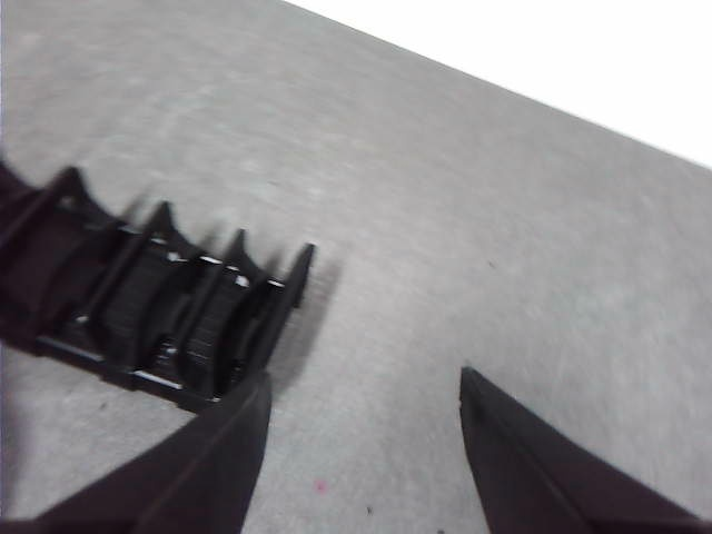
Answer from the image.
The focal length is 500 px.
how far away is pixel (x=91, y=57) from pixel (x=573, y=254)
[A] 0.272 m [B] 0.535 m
B

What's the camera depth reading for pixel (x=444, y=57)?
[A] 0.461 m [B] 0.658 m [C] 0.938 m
B

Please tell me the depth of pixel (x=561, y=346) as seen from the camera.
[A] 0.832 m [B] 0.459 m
B

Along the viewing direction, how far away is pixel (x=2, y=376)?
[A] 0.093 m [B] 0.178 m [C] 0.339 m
C

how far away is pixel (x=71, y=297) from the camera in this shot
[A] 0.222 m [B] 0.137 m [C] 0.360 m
C

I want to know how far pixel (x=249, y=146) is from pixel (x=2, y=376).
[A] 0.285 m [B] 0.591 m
A

